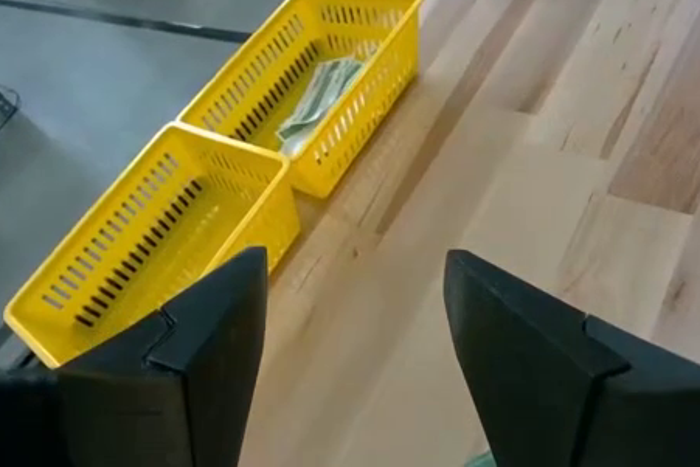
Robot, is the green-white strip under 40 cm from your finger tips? yes
